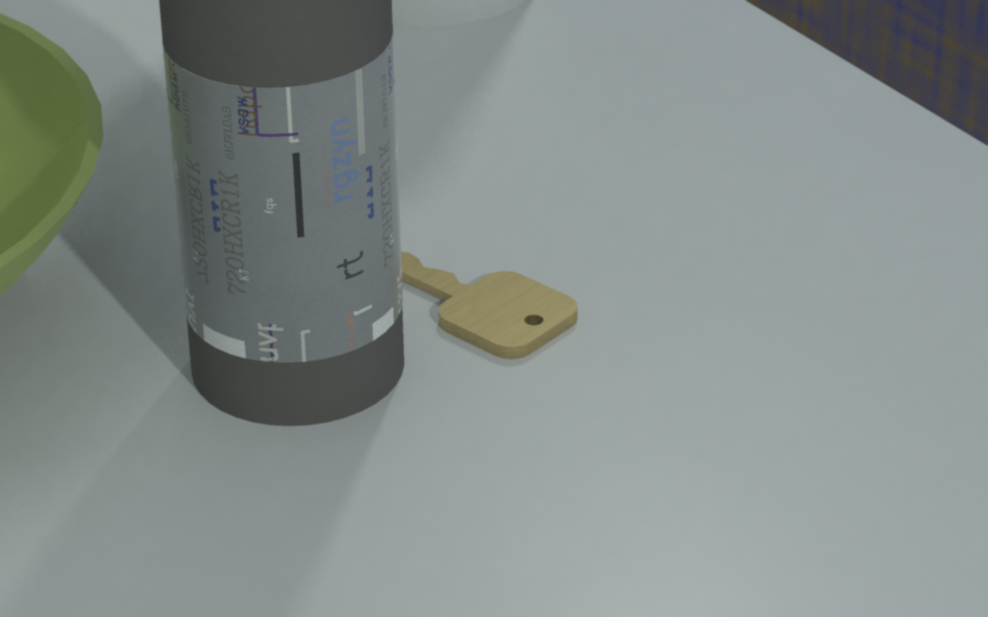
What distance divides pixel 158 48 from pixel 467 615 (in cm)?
23.0

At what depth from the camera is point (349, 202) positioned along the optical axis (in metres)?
0.501

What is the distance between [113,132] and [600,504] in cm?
17.9

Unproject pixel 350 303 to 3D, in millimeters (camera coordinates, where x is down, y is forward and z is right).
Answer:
(-1, 513, -27)

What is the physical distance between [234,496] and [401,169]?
0.408 feet

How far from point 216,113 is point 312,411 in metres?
0.066

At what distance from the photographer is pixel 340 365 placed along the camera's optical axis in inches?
20.44

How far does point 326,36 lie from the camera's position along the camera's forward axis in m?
0.481

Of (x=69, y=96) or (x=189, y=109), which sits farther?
(x=69, y=96)

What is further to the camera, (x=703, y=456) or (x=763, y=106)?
(x=763, y=106)

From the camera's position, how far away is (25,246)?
513mm

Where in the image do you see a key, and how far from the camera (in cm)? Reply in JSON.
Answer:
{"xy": [495, 308], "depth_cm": 55.2}

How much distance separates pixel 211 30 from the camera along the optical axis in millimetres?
480

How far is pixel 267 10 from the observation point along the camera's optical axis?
1.561 ft

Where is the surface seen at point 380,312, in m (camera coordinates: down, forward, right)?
(0.001, 0.520, -0.022)

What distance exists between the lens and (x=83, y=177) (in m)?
0.534

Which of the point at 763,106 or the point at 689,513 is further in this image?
the point at 763,106

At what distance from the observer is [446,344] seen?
54.7 cm
